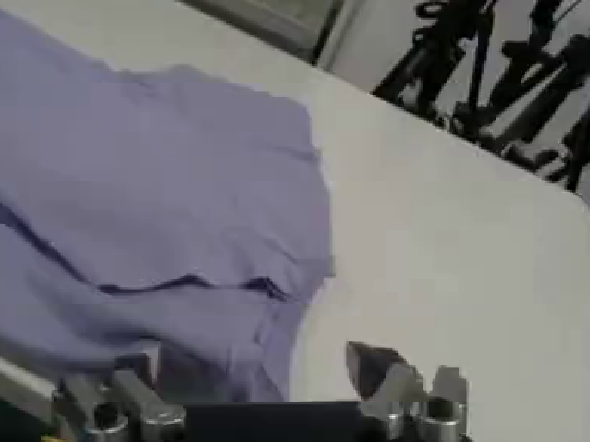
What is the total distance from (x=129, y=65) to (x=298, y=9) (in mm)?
725

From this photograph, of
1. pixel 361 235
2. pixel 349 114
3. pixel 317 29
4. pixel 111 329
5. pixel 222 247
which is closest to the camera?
pixel 111 329

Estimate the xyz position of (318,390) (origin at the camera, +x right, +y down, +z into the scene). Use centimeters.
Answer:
(1.4, 10.0, 29.8)

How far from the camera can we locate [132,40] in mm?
566

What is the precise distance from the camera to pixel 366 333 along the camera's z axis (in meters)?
0.35

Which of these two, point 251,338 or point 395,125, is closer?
point 251,338

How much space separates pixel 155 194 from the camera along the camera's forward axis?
0.37 metres

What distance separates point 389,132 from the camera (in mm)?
645

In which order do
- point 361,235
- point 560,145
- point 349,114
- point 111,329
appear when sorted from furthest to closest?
point 560,145 → point 349,114 → point 361,235 → point 111,329

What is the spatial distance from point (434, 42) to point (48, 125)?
870 millimetres

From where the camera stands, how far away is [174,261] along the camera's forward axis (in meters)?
0.33

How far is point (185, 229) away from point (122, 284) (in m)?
0.08

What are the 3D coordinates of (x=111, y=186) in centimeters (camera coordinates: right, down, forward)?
(-13.3, -2.5, 35.9)

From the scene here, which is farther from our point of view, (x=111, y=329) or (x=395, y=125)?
(x=395, y=125)

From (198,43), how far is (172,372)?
1.546 ft

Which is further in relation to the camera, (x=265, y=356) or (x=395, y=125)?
(x=395, y=125)

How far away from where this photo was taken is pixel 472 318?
1.367 feet

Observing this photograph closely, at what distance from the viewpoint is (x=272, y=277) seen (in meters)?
0.35

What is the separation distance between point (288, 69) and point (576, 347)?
452mm

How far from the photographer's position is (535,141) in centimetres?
128.3

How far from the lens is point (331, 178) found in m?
0.50

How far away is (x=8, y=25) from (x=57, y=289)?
34.2cm

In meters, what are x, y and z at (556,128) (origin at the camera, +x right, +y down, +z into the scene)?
(0.617, -0.218, 1.283)
